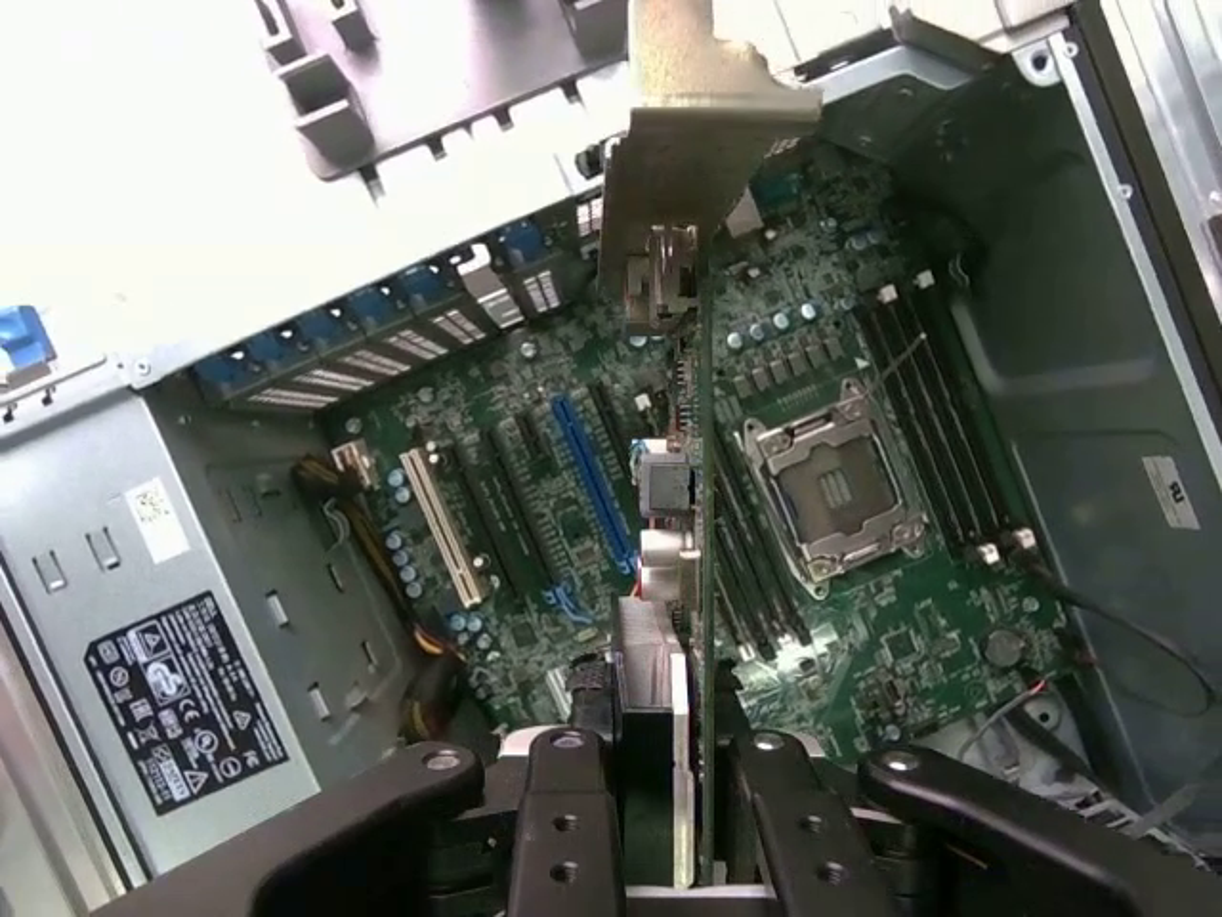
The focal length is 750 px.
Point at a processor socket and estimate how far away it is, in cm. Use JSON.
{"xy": [842, 511], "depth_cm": 39.6}
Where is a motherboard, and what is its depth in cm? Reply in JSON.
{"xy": [871, 619], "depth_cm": 40.0}
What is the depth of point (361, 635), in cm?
34.4
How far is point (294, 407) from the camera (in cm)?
35.4
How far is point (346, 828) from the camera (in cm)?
8.5
